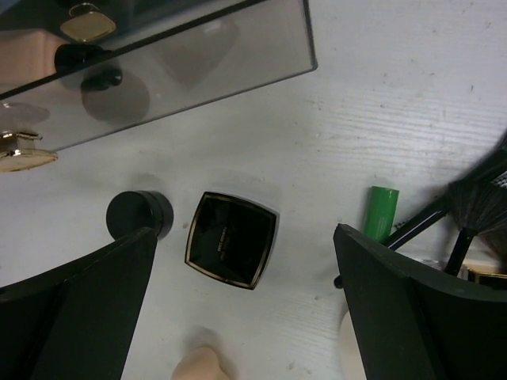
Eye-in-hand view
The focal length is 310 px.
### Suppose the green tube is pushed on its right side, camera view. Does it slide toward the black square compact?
yes

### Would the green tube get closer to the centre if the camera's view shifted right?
yes

